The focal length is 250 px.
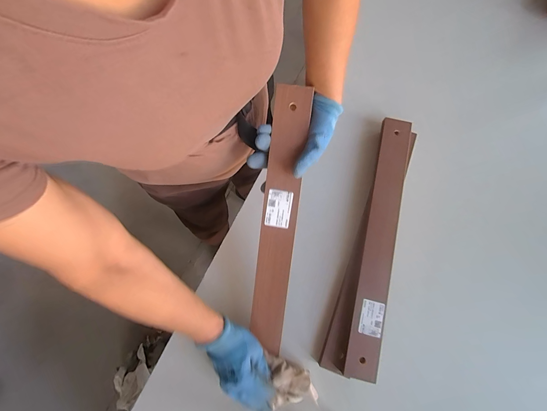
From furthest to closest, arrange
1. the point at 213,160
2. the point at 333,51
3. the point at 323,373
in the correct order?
the point at 323,373 > the point at 213,160 > the point at 333,51

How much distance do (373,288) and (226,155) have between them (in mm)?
368

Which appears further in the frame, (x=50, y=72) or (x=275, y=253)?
(x=275, y=253)

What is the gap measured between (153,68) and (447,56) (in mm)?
1281

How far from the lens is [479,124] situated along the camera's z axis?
1048mm

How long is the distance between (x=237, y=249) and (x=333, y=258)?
20.8 cm

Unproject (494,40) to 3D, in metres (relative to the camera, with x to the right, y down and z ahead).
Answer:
(0.786, -0.586, 0.906)

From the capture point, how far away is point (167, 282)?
360 millimetres

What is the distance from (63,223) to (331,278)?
0.457 meters

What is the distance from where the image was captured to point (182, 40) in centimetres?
19.8

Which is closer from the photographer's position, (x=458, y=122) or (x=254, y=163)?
(x=254, y=163)

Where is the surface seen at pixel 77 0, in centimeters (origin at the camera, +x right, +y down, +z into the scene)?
(-10.8, -11.3, 14.0)

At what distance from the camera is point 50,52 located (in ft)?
0.478

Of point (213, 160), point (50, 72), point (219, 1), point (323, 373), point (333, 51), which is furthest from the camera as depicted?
point (323, 373)

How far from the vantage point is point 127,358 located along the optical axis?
3.606 ft

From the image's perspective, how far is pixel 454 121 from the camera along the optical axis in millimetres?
1120

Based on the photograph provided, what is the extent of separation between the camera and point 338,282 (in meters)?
0.522

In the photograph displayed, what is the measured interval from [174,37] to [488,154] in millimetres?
1303

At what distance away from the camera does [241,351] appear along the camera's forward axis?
40.8cm

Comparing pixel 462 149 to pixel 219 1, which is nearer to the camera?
pixel 219 1

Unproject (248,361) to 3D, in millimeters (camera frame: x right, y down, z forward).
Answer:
(-41, 249, 406)

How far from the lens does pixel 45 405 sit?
136.3cm

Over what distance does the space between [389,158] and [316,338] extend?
0.393 m
